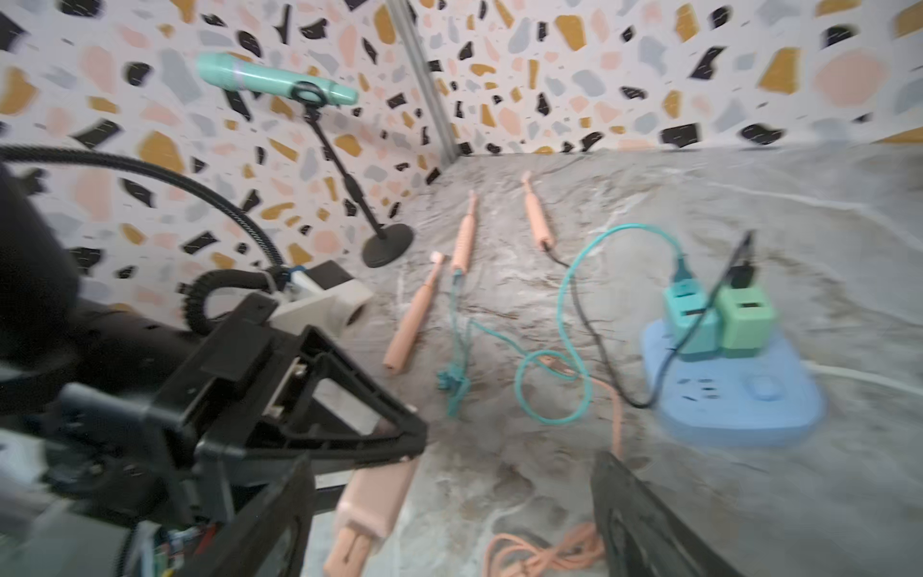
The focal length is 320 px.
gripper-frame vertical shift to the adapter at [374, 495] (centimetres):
5 down
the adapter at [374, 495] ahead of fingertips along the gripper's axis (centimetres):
2
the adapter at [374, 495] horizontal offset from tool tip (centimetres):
3 left
